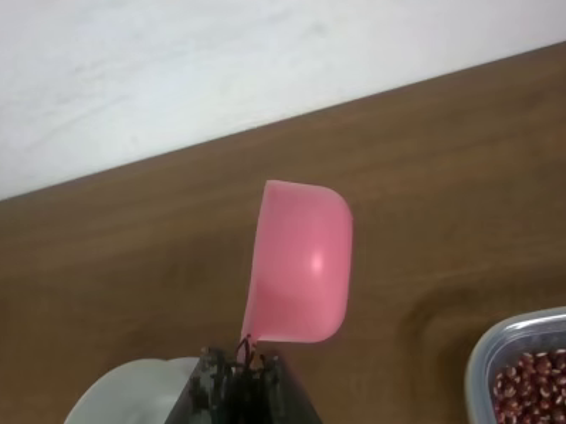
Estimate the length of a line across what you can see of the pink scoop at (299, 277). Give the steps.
Physical size ≈ 3.6 cm
Edges: (291, 340), (313, 186)
Size in pixels = √((313 - 291)² + (340 - 186)²) = 156 px
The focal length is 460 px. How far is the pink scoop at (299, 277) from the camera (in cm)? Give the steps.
Distance from the camera = focal length × physical size / size in pixels = 460 × 3.6 / 156 = 10.6 cm
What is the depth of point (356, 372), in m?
0.347
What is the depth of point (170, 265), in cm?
48.7
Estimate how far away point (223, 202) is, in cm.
51.3
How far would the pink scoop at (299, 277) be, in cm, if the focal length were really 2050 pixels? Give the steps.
Distance from the camera = focal length × physical size / size in pixels = 2050 × 3.6 / 156 = 47.3 cm
